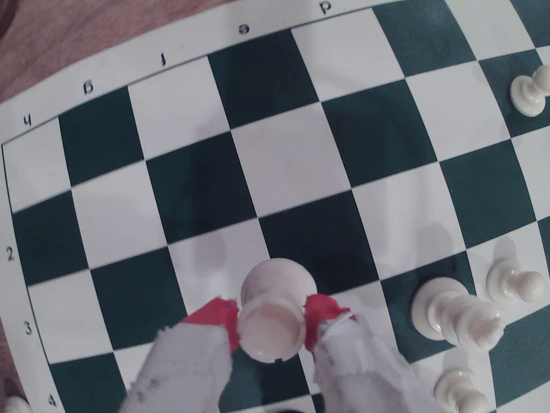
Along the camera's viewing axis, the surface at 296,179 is 18.0 cm out.
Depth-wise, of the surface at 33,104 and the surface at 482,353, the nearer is the surface at 482,353.
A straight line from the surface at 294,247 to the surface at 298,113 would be 5.2 cm long.
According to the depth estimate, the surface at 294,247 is 17.8 cm from the camera.
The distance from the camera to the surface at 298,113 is 18.3 cm.
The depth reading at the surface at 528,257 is 16.9 cm.
